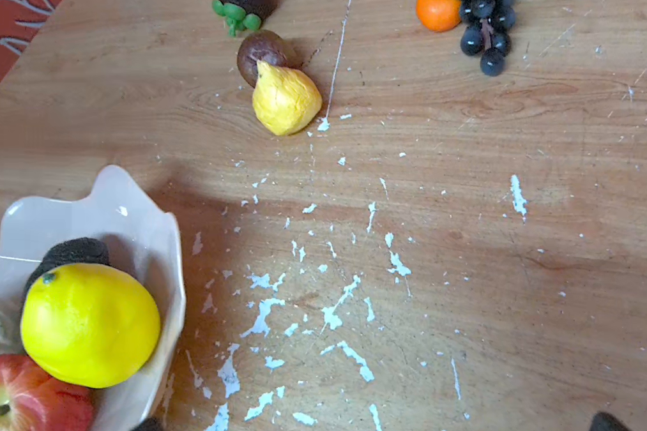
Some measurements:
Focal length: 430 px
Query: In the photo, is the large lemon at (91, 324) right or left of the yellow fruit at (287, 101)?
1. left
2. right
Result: 1. left
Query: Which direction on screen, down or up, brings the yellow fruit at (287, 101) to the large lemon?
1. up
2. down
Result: 2. down
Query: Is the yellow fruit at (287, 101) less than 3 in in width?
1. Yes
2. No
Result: 1. Yes
